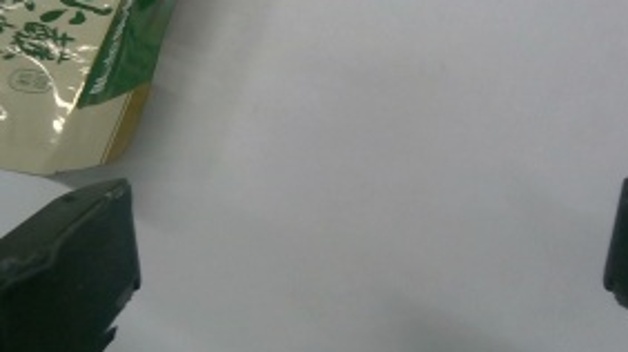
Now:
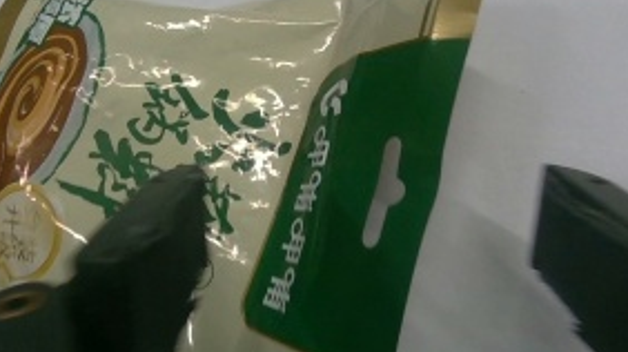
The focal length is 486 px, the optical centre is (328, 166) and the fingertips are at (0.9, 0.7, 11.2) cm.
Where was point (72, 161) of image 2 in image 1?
out of view
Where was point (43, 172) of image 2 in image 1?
out of view
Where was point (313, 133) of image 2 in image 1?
out of view
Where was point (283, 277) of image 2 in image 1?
[103, 75]
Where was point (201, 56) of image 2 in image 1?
out of view
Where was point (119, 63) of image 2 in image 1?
out of view
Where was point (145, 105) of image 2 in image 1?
out of view
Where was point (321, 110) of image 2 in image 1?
out of view
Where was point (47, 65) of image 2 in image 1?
out of view
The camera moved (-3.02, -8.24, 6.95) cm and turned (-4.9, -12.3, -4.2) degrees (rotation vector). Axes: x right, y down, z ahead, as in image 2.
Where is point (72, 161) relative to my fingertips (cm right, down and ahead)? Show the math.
Same point in image 1: out of view, so can't triangulate
Depth ≈ 14.0 cm
Right of the camera = (x - centre x) * depth / focal length = (72 - 328) * 14.0 / 486 = -7.4 cm
Down from the camera = (y - centre y) * depth / focal length = (161 - 166) * 14.0 / 486 = -0.1 cm
From the fingertips = (right, down, depth) - fingertips = (-7.4, -0.1, 14.0) - (0.9, 0.7, 11.2) = (-8.3, -0.8, 2.8) cm
Between the fingers? no
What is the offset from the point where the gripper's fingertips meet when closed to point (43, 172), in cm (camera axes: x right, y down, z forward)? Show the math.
Same point in image 1: out of view, so can't triangulate
Depth ≈ 14.1 cm
Right of the camera = (x - centre x) * depth / focal length = (43 - 328) * 14.1 / 486 = -8.3 cm
Down from the camera = (y - centre y) * depth / focal length = (172 - 166) * 14.1 / 486 = 0.2 cm
From the fingertips = (right, down, depth) - fingertips = (-8.3, 0.2, 14.1) - (0.9, 0.7, 11.2) = (-9.2, -0.5, 2.9) cm
Between the fingers? no
